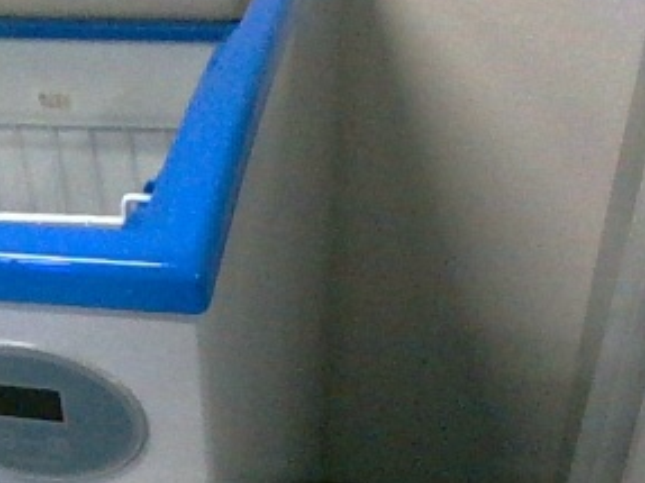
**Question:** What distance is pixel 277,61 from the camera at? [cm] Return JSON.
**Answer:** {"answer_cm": 54.6}

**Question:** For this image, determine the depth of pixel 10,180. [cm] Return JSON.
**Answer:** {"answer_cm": 99.5}

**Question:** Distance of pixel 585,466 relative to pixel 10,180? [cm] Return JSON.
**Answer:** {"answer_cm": 68.5}

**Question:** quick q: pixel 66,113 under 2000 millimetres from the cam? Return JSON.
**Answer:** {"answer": true}

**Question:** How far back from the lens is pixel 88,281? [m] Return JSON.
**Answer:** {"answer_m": 0.380}

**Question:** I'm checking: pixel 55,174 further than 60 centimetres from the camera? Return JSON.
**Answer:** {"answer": true}

